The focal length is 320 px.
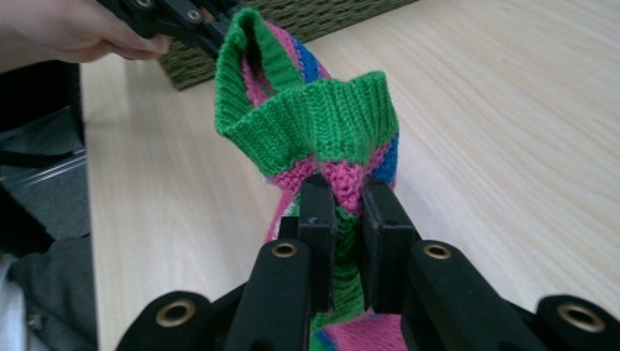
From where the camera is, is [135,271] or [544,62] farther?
[544,62]

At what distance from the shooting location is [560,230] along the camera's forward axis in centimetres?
21.9

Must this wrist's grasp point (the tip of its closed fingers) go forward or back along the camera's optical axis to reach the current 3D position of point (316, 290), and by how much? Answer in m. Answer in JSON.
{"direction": "back", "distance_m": 0.038}

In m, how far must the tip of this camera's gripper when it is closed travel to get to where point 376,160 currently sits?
0.022

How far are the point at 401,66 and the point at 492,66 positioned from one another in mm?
88

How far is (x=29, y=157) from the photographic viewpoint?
4.005 feet

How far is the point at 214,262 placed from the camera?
241 millimetres

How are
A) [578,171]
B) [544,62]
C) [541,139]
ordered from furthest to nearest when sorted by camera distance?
[544,62] > [541,139] > [578,171]

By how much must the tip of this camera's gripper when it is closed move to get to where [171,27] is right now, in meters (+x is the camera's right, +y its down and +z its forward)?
(-0.077, -0.080, 0.045)

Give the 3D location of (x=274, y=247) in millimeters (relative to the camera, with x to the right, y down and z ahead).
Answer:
(-8, 16, 69)

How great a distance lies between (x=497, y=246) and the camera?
21.9 centimetres

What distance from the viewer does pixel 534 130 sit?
10.55 inches

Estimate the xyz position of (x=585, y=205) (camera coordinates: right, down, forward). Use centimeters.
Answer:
(19.8, 2.2, 22.7)

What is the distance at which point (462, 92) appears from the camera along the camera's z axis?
11.90 inches

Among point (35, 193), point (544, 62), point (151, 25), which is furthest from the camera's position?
point (35, 193)

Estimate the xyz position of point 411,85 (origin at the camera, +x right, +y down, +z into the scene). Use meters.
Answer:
(0.102, -0.090, 0.317)

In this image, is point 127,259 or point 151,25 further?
point 127,259

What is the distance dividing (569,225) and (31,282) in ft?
1.699

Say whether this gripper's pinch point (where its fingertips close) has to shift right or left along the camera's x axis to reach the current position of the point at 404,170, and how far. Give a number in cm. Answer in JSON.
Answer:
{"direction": "right", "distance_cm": 7.0}

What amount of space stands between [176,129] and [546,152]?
33.8 cm

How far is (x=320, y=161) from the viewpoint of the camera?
98 millimetres

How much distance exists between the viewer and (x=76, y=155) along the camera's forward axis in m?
1.265

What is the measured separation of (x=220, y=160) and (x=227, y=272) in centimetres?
10.9

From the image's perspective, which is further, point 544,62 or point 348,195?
point 544,62

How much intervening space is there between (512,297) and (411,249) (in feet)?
0.586

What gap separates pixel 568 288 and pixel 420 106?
0.591 ft

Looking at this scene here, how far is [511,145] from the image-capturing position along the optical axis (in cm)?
26.2
